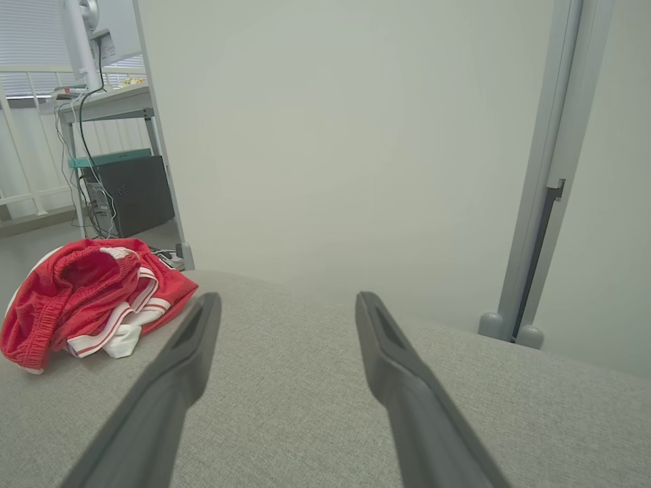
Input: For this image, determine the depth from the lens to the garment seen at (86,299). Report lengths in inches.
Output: 15.4 inches
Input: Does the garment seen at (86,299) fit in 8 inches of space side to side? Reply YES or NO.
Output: YES
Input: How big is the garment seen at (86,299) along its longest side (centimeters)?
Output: 20.8 centimeters
